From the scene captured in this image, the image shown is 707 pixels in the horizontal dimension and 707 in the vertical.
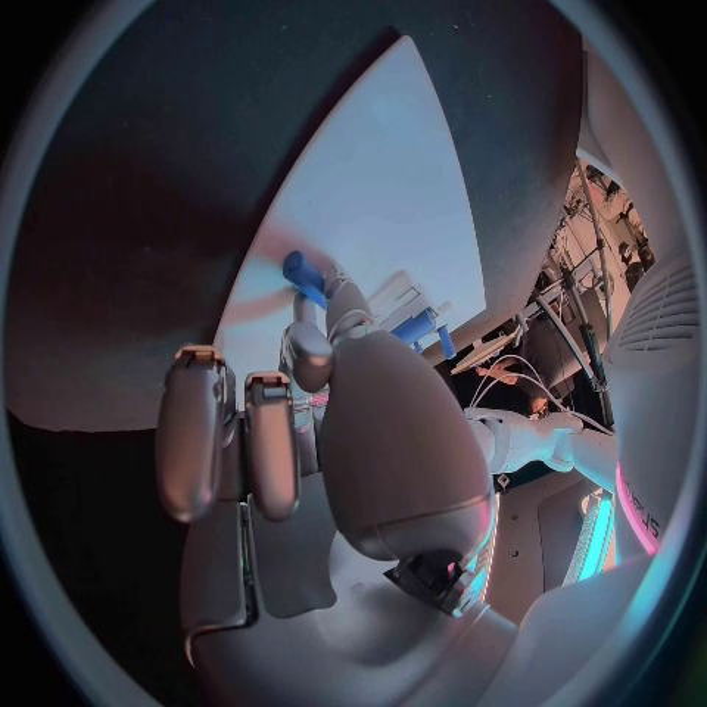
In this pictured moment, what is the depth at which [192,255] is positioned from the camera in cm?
8.2

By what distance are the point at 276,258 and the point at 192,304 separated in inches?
2.55

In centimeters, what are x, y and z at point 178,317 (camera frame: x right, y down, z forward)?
(-12.0, -2.0, 10.9)

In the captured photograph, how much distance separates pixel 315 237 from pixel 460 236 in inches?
4.82

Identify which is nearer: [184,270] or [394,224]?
[184,270]

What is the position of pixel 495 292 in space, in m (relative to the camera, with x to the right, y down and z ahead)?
(0.261, -0.086, 0.288)

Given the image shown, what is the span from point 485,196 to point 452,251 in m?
0.05

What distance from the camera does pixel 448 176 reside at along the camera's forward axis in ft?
0.30

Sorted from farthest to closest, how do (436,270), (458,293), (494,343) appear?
1. (494,343)
2. (458,293)
3. (436,270)

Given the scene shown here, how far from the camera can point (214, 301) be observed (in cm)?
11.4

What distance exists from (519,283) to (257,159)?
17.80 inches

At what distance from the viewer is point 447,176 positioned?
3.63 inches

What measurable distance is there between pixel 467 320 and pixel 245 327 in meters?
0.37

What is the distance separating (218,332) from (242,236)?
0.248 feet

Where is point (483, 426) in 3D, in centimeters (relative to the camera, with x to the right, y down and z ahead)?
(28.5, 12.4, 34.8)

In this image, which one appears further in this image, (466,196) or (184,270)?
(466,196)

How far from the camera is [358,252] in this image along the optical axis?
126 mm

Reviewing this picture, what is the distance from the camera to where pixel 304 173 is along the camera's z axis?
0.07m

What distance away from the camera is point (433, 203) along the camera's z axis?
0.356 feet

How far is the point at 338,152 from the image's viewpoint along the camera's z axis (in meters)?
0.07

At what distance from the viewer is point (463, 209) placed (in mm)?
118

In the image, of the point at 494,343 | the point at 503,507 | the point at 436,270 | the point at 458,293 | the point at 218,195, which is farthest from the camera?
the point at 503,507

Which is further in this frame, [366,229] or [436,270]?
[436,270]
